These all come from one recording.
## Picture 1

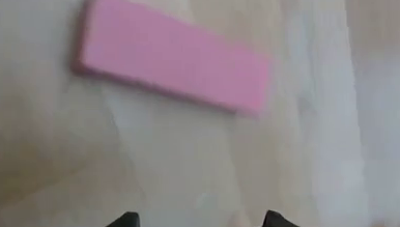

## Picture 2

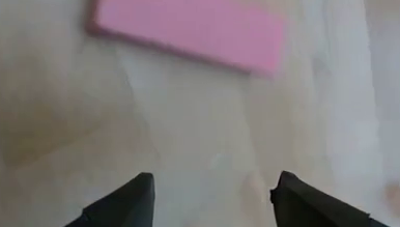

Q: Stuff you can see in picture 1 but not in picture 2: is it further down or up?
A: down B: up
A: B
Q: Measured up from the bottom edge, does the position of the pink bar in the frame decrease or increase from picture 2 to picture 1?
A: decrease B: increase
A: A
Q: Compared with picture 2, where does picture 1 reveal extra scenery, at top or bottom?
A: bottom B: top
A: B
